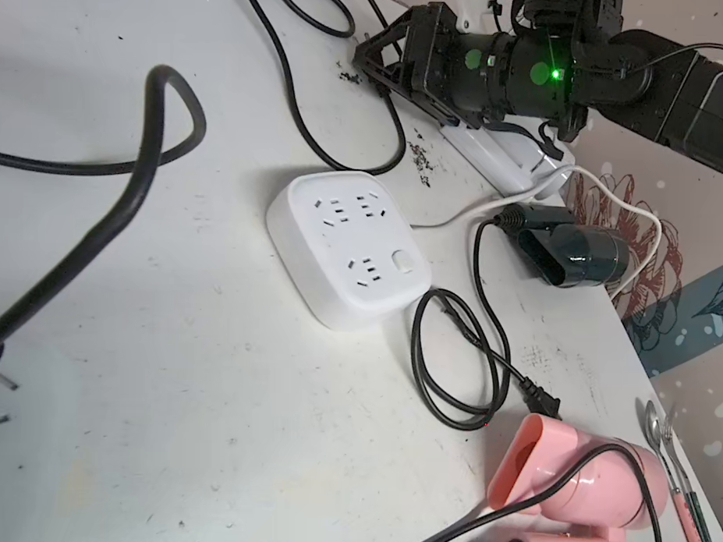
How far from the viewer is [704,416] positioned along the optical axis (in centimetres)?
60.8

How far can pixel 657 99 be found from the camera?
31.5cm

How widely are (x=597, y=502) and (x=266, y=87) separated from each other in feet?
1.228

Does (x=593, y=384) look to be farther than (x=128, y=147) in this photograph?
Yes

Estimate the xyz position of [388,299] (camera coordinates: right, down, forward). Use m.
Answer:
(0.020, 0.018, 0.346)

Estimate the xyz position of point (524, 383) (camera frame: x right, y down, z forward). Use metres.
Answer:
(0.140, 0.090, 0.426)

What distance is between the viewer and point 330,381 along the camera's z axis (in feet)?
1.085

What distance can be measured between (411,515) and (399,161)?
290 millimetres

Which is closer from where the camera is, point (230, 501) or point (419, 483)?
point (230, 501)

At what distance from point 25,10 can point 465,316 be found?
1.058 feet

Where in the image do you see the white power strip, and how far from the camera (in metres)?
(349,246), 0.351 metres

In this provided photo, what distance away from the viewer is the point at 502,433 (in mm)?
398

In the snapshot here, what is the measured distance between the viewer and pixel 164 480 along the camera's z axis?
255mm

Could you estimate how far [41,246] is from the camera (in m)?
0.278

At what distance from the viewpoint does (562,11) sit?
0.366 meters

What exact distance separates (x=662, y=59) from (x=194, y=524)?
1.172ft

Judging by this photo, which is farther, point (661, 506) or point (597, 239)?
point (597, 239)

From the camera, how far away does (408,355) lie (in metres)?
0.378
